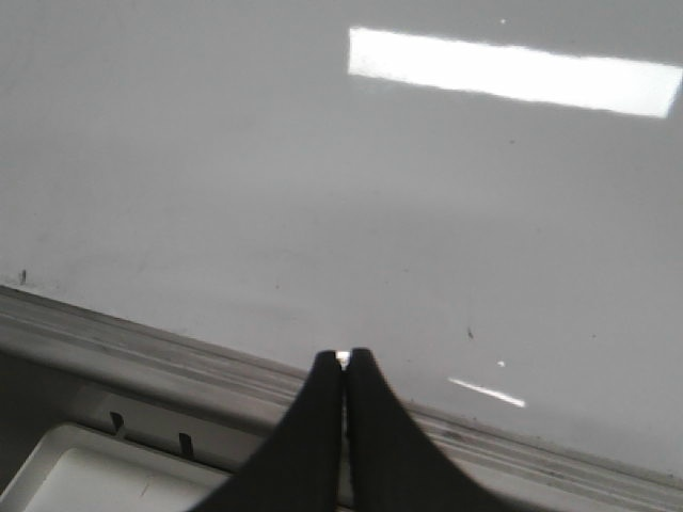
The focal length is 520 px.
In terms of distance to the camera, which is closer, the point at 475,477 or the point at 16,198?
the point at 475,477

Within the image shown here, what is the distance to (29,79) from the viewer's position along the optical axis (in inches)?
7.45

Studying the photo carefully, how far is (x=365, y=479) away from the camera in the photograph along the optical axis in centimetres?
6.7

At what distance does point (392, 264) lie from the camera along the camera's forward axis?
0.17 metres

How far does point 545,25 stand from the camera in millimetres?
175

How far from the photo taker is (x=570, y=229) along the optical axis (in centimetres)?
16.6

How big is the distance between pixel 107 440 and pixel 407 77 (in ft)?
0.77

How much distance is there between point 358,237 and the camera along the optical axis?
0.564 feet

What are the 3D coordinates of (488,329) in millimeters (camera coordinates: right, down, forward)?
(45, 27, 165)

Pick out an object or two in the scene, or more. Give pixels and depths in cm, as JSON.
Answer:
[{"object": "rail", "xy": [129, 341], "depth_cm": 16.8}]

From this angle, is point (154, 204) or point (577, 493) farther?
point (154, 204)

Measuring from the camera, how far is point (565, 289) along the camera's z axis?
0.16 m

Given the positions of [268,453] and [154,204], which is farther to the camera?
[154,204]

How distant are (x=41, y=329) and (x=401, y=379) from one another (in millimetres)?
116

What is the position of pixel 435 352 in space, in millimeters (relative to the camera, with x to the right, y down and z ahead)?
(29, 34, 165)

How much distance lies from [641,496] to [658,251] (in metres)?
0.07

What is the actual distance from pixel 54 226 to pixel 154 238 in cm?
3.5

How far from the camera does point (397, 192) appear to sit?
0.566ft
